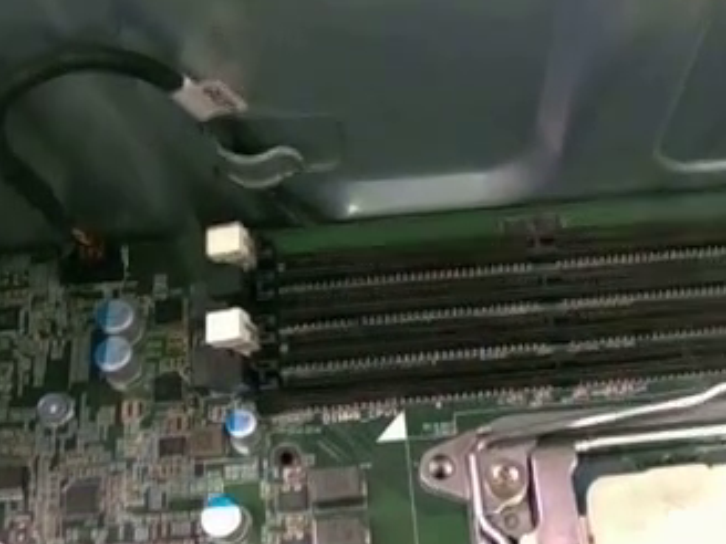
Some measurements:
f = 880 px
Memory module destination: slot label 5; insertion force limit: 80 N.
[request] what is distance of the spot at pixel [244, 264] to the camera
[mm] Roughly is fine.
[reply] 194 millimeters
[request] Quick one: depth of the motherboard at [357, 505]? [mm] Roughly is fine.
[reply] 177 millimeters
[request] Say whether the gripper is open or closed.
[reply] The gripper can't be seen in this photo, so there's no telling whether it is open or closed.
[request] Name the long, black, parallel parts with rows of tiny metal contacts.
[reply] They are memory slots.
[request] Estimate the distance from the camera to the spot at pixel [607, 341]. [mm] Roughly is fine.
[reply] 192 millimeters
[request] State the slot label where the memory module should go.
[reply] The memory module should go in the slot labelled 5.
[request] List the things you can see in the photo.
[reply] There is a green circuit board with black memory slots, white clips, round capacitors, a metal socket frame, a black cable and a dark metal panel.
